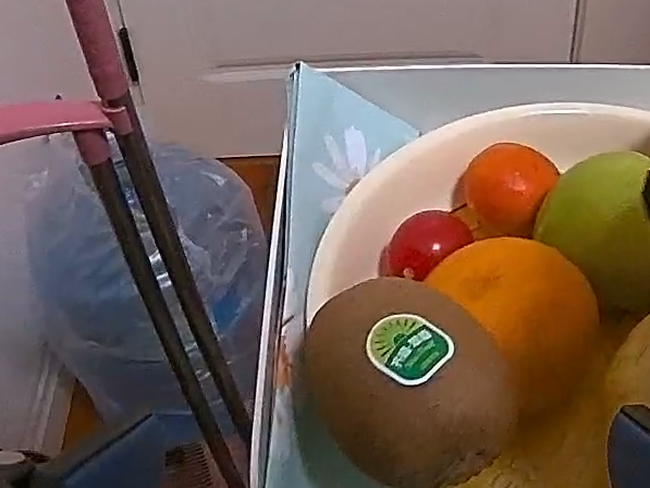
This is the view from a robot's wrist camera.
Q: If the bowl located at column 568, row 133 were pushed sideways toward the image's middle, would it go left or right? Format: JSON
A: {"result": "left"}
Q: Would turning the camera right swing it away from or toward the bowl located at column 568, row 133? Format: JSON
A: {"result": "toward"}
